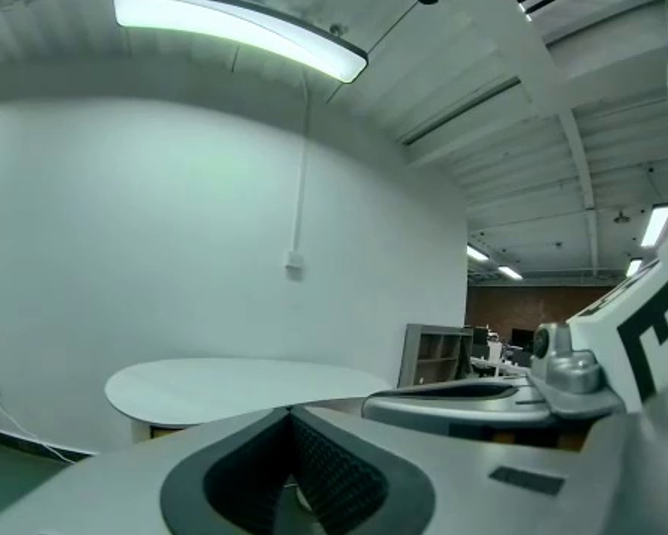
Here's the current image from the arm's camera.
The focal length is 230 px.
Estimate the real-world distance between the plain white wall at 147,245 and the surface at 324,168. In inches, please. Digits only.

44.0

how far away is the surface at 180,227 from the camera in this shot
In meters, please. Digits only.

0.945

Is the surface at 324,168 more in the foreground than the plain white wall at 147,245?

no

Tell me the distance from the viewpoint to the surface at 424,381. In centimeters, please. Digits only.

174.9

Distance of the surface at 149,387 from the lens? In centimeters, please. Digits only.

49.3

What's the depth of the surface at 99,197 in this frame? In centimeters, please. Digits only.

73.4

